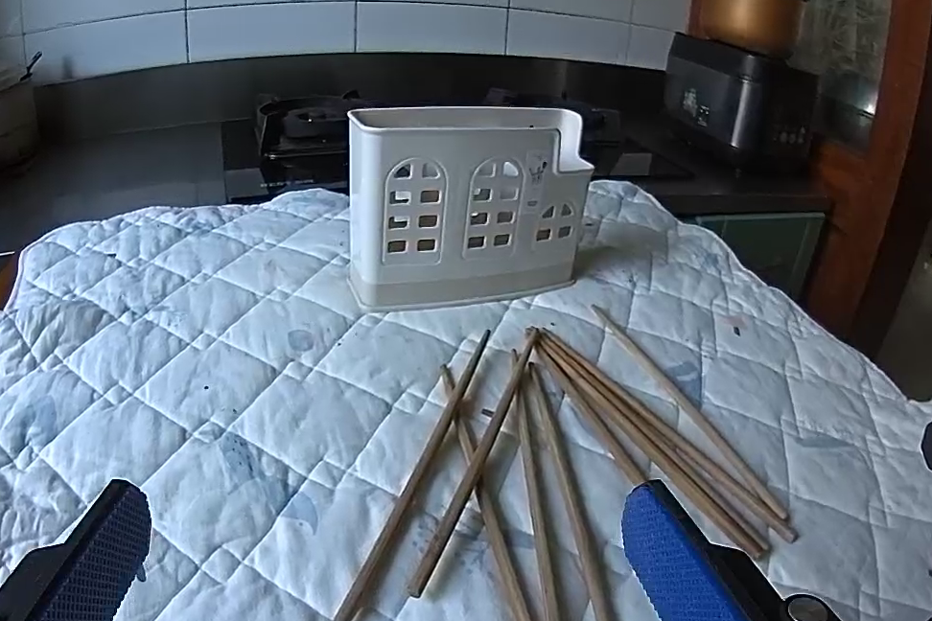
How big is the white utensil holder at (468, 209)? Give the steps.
True size ~ 15.8 cm
Opposite edges: (471, 107), (471, 303)
Size in pixels = 303 - 107 = 196 px
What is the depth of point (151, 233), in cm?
56.5
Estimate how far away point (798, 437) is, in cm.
33.3
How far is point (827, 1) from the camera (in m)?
0.863
